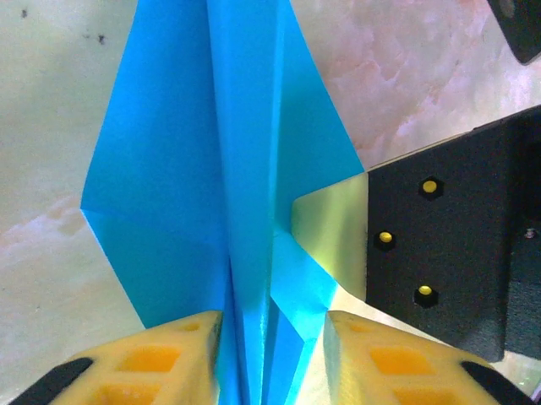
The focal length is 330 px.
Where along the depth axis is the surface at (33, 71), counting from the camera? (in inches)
3.3 in.

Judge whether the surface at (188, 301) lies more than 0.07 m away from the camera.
Yes.

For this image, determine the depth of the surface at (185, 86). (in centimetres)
10.0 cm.

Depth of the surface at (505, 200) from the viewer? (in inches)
2.9 in.

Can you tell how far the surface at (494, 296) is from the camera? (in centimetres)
7.9 cm.

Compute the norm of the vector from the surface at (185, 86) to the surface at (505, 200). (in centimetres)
9.0 cm.

